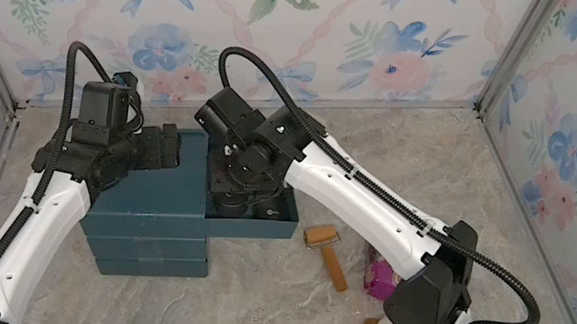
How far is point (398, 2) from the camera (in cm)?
106.3
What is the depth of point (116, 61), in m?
1.18
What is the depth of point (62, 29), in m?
1.11
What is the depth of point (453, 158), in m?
1.14
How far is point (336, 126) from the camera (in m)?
1.20
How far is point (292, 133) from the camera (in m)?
0.58
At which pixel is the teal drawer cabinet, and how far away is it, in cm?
(151, 221), 77.4 cm
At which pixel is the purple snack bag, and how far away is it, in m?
(381, 281), 0.882 m
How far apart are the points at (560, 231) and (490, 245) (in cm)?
15.0
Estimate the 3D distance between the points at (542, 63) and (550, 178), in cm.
24.7
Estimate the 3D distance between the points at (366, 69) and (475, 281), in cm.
53.0
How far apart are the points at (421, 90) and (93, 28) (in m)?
0.81
